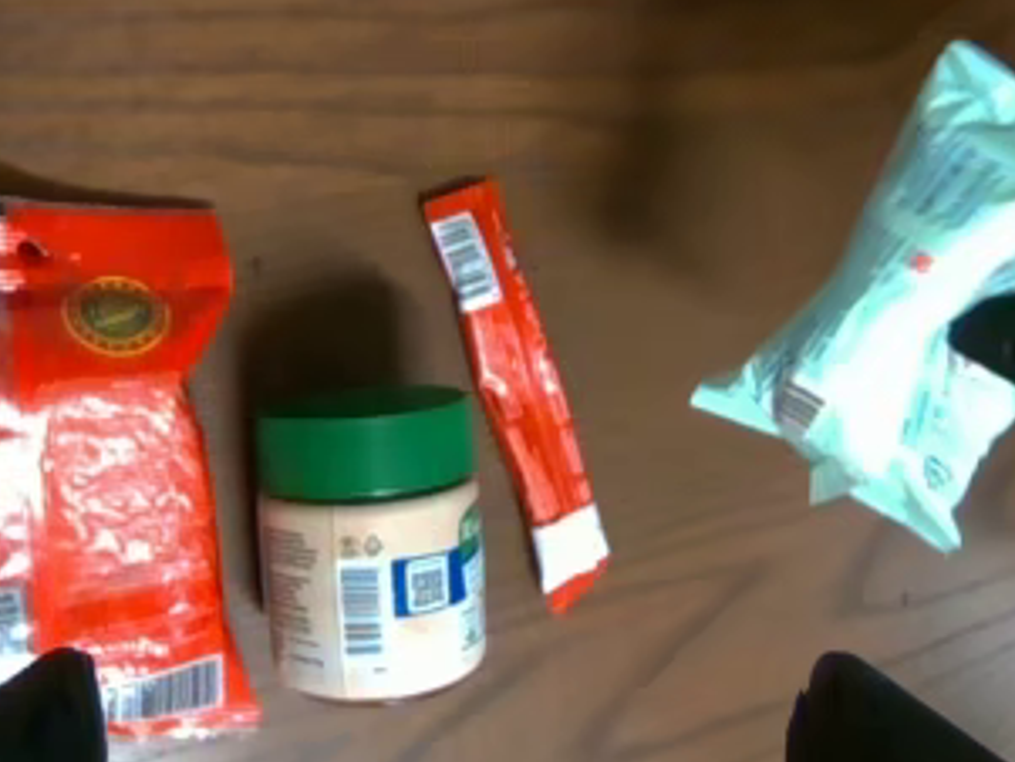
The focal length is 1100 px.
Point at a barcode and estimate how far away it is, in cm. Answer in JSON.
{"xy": [456, 237], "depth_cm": 37.8}
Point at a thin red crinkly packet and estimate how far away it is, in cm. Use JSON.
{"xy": [15, 318], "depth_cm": 29.5}
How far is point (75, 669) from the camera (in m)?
0.091
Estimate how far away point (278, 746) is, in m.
0.364
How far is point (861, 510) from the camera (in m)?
0.480
